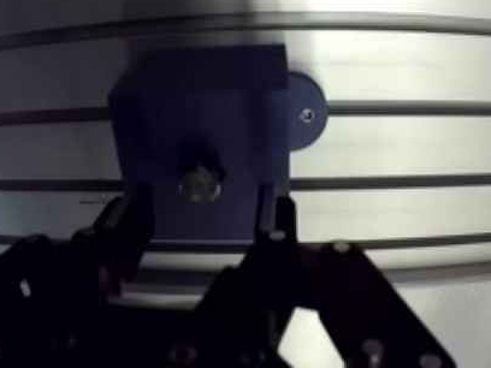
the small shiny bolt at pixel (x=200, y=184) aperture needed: 1.7cm
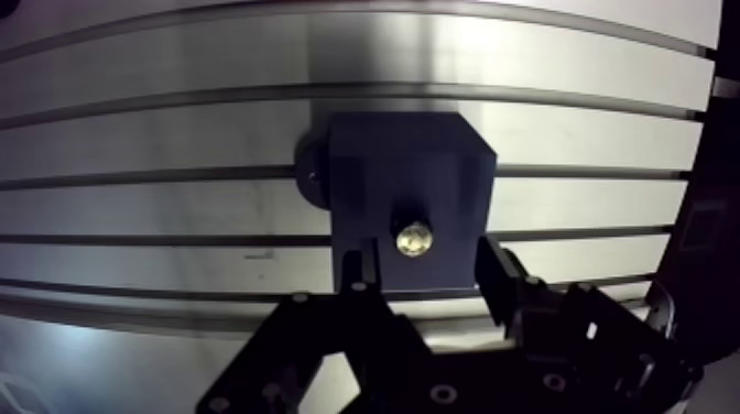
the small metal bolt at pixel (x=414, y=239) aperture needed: 1.6cm
